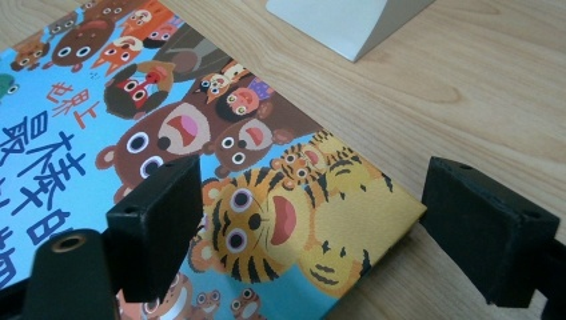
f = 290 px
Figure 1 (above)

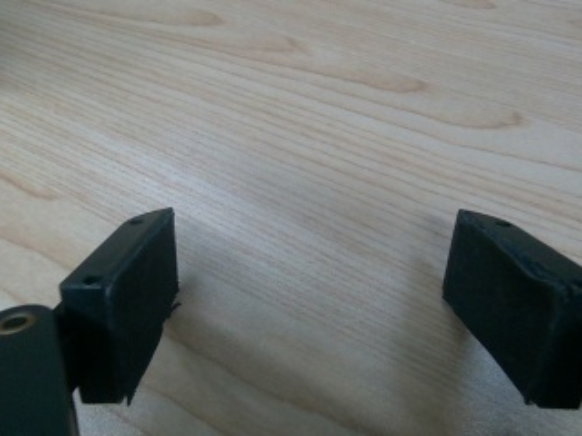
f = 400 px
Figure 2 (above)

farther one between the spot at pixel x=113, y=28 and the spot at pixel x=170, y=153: The spot at pixel x=113, y=28
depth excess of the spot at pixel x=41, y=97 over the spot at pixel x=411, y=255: 1 inch
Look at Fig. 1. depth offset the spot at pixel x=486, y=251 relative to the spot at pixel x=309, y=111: -3 inches
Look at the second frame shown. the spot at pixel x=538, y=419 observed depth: 4 inches
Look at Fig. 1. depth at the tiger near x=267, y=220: 4 inches
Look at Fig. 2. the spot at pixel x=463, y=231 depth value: 3 inches
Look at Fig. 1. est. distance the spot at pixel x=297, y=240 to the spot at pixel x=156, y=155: 3 inches
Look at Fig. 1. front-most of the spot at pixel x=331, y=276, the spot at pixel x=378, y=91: The spot at pixel x=331, y=276
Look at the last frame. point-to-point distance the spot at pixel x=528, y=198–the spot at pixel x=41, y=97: 6 inches
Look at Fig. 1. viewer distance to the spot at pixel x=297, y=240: 4 inches
